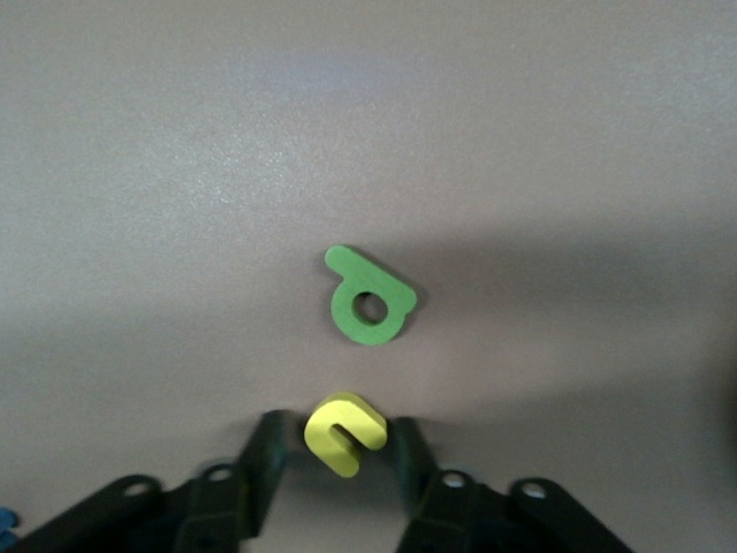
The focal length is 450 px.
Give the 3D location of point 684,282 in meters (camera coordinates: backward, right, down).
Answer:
(-0.139, 0.098, 0.001)

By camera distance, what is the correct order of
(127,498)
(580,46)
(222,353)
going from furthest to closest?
(222,353)
(580,46)
(127,498)

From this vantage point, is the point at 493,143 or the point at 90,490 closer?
the point at 493,143

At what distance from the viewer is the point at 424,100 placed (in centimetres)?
13.9

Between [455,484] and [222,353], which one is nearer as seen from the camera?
[455,484]

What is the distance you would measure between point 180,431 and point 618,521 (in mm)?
157

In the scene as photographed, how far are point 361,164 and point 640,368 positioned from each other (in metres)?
0.11

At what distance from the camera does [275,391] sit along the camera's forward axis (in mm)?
156

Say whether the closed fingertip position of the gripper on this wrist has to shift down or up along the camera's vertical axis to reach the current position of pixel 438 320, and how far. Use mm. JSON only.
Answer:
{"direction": "up", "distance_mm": 46}

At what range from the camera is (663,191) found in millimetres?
136

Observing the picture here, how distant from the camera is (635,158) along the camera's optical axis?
0.14 m

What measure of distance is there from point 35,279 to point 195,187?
0.07m

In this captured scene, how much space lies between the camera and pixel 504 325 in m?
0.15

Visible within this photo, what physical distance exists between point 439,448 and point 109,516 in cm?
9.8

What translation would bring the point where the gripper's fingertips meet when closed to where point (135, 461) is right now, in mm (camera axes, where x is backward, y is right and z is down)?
(-1, -77, 9)

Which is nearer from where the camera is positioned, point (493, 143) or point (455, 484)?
point (455, 484)

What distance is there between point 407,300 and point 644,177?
8.2cm

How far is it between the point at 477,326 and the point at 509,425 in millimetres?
36

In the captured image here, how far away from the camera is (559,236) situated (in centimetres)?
14.1

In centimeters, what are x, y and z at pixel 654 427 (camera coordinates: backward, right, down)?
(-14.6, 9.3, 4.9)

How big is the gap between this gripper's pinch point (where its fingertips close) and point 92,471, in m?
0.10

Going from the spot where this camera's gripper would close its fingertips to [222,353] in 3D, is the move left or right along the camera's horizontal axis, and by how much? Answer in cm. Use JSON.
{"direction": "left", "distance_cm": 4.1}

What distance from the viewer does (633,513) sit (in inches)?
5.89

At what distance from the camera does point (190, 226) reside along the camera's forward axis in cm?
15.1

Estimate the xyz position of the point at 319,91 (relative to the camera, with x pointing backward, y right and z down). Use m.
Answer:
(-0.142, -0.017, -0.060)

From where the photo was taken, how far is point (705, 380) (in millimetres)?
142

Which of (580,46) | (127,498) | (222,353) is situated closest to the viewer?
(127,498)
